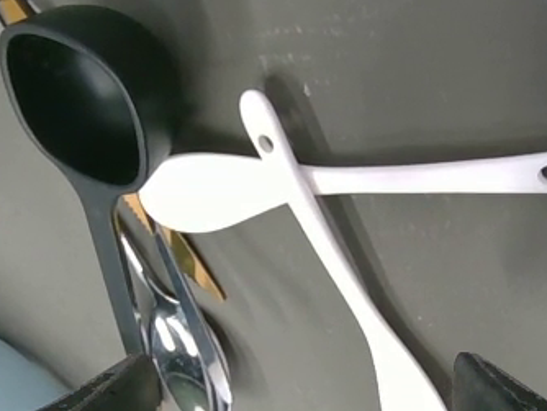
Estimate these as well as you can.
- I'd like the distance from the camera to the point at (x=89, y=35). A rough figure will do.
- About 0.16 m.
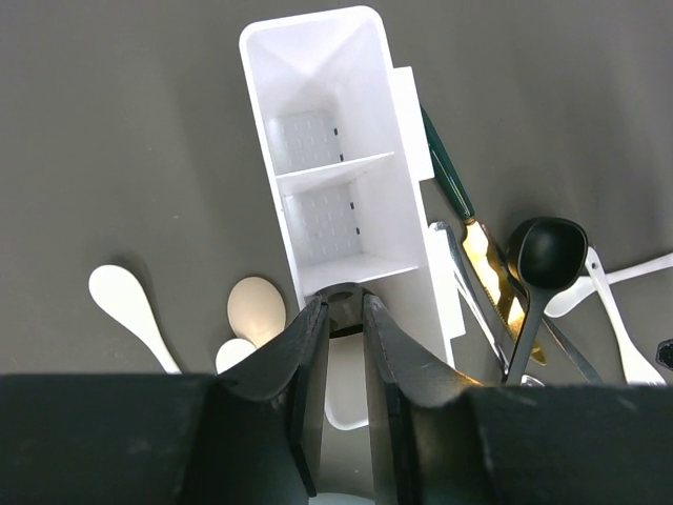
- I'd like the distance from the camera to the point at (x=475, y=303). A rough figure will do.
- About 0.27 m.
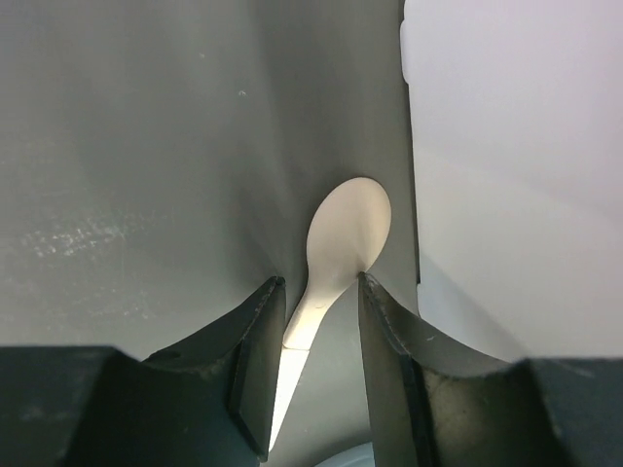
- I'd like the distance from the camera to the point at (x=268, y=83). A rough figure will do.
- About 0.12 m.
